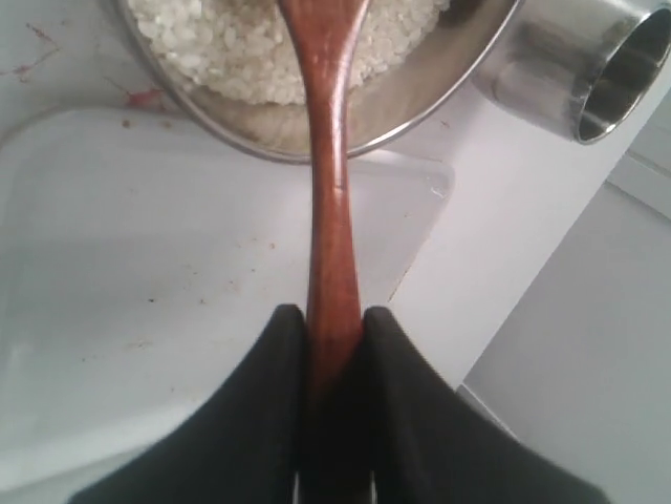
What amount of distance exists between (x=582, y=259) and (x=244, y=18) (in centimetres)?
106.2

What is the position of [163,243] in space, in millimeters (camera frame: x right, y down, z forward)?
(-76, 7, 231)

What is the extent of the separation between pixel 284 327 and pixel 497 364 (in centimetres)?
119.4

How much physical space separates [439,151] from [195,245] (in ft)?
0.569

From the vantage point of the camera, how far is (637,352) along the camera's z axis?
983 mm

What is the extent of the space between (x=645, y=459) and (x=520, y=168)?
0.841 metres

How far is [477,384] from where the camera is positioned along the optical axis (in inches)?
48.61

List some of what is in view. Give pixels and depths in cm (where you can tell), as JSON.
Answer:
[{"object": "small shiny steel cup", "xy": [556, 63], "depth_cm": 23.9}, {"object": "clear plastic tray", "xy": [137, 316]}, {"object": "off-white uncooked rice", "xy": [232, 43], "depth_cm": 14.3}, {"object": "wide brushed-steel bowl", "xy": [419, 105], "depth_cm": 18.1}, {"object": "dark reddish-brown wooden spoon", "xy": [333, 201], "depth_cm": 10.9}]

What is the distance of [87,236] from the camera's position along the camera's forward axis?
20.5cm

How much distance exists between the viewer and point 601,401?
40.57 inches

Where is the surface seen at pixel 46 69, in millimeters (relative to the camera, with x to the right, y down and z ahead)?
(-91, -50, 166)

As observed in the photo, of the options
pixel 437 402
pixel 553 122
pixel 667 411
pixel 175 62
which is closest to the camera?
pixel 437 402

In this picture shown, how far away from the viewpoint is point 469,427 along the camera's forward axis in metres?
0.073

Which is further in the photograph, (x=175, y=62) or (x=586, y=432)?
(x=586, y=432)

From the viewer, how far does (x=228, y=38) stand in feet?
0.463

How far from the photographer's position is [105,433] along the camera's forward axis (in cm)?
27.3

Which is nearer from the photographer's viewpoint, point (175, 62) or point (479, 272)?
point (175, 62)

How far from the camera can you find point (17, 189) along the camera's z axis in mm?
178
